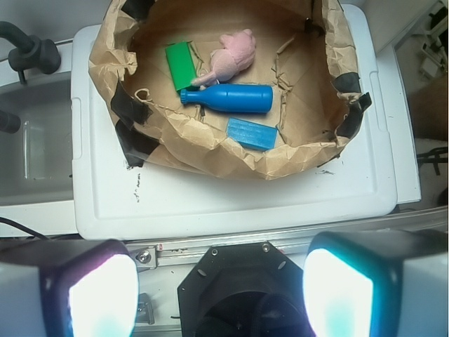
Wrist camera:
The width across the green block at <181, 64> works out to 3.2 centimetres.
